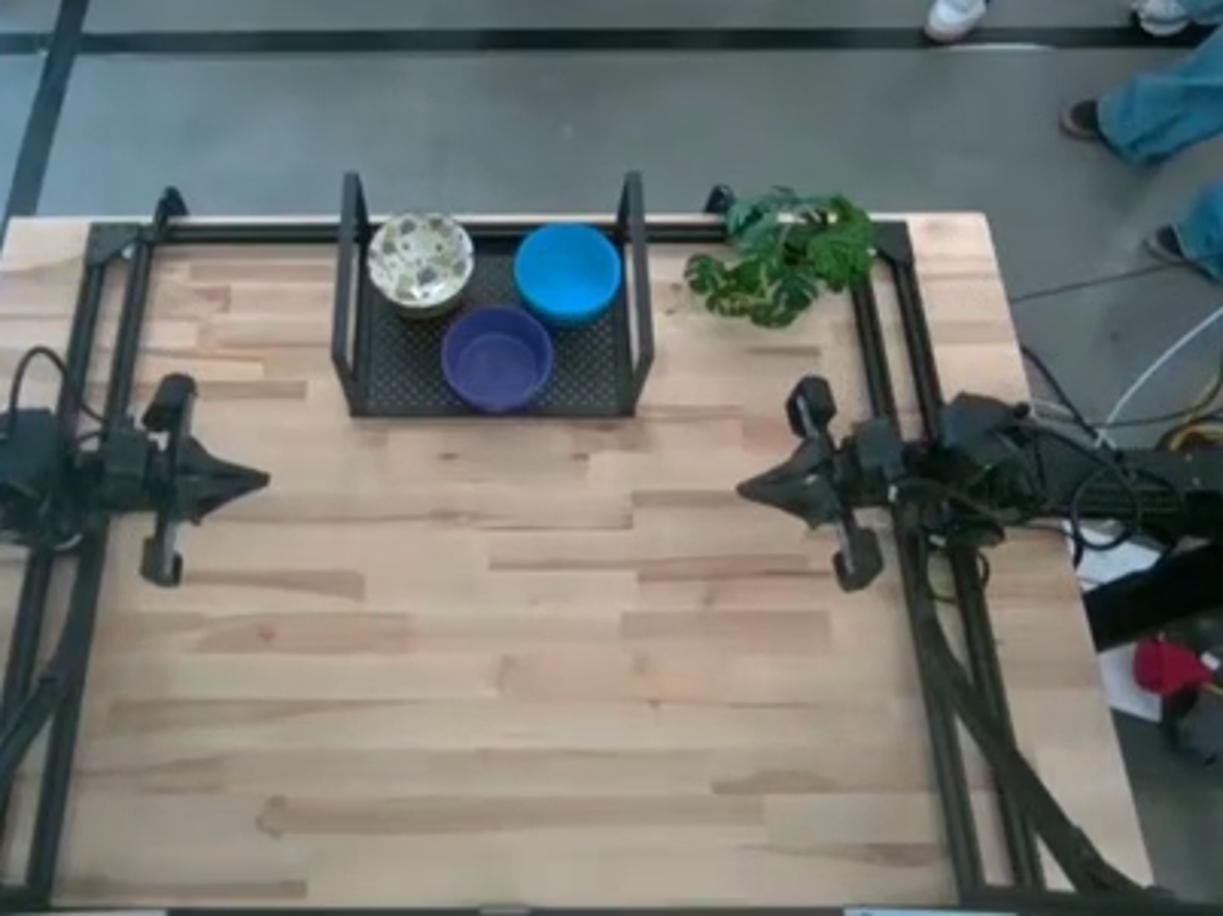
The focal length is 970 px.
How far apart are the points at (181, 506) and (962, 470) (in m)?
0.66
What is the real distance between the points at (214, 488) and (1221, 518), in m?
0.91
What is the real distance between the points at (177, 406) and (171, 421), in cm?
1.8
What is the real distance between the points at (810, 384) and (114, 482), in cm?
61.3
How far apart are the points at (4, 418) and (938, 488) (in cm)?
79.6
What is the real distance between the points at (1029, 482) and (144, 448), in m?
0.76
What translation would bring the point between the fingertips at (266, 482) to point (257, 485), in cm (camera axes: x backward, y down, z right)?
0.7, 0.2, -0.7
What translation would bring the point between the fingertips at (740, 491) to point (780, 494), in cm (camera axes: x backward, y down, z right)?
1.3, 0.1, 3.1
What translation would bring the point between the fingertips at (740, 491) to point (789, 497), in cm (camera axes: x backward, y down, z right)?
1.6, 0.3, 3.8
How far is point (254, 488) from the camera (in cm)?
86.5
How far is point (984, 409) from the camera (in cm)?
79.0
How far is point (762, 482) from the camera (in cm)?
86.1
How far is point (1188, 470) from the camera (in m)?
0.85
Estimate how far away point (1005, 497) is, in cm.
83.0
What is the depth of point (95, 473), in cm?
84.5
